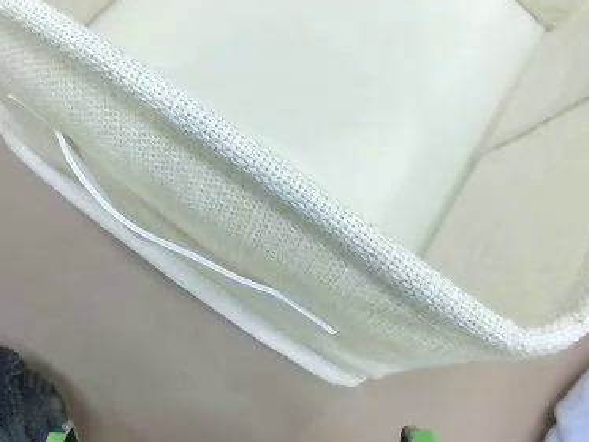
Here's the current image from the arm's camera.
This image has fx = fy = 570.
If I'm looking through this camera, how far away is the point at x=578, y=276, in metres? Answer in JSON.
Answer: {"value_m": 0.141}
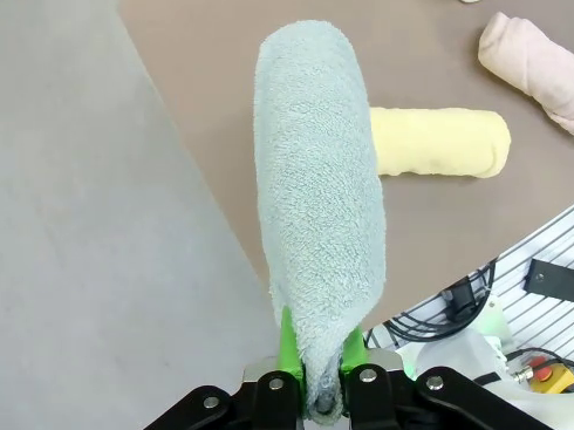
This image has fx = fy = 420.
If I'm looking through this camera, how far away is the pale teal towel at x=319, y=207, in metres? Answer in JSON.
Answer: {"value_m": 0.131}
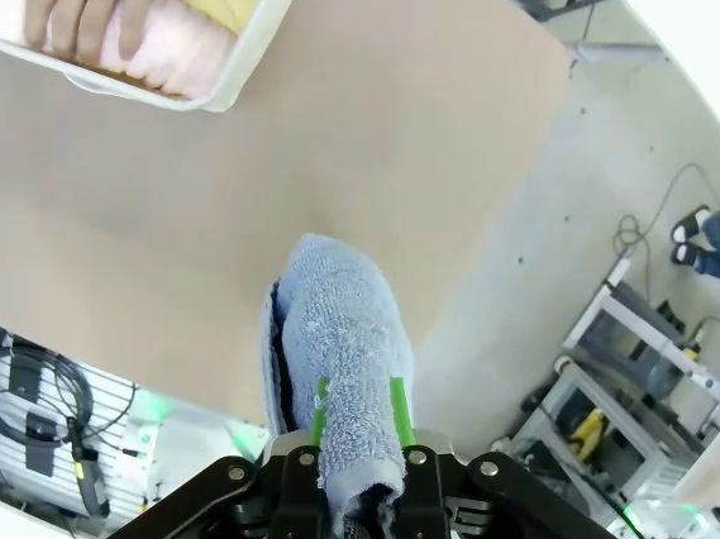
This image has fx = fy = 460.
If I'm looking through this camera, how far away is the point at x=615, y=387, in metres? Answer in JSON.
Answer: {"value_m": 1.950}
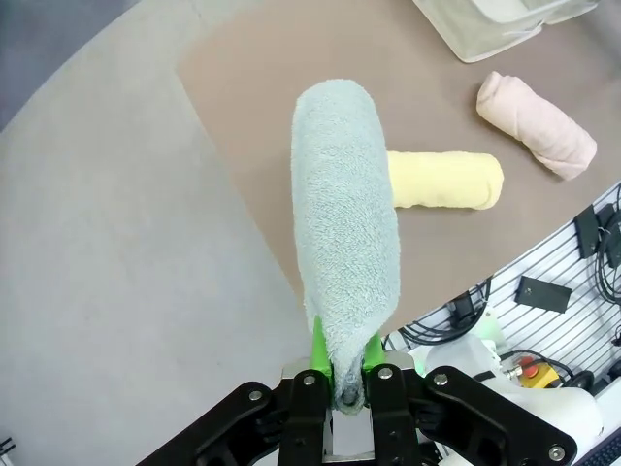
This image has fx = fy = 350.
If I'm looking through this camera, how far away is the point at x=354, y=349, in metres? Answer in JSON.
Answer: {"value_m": 0.121}
